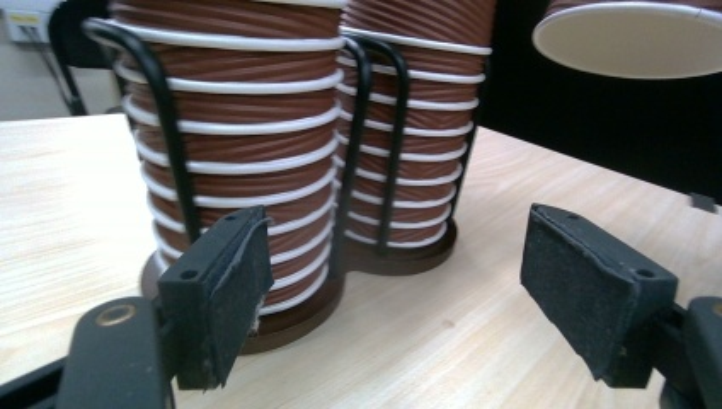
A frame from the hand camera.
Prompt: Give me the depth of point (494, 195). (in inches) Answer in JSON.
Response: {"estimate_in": 14.0}

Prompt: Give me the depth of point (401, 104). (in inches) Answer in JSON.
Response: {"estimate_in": 7.1}

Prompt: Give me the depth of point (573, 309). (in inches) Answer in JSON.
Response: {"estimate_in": 3.1}

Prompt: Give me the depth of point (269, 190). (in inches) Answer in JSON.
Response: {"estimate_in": 5.6}

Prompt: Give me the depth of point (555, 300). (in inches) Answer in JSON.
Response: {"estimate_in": 3.4}

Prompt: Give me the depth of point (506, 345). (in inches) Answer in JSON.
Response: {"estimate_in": 7.5}

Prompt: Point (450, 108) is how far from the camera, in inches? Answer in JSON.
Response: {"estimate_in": 7.6}

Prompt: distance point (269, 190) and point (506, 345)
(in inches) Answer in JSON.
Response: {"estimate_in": 5.6}

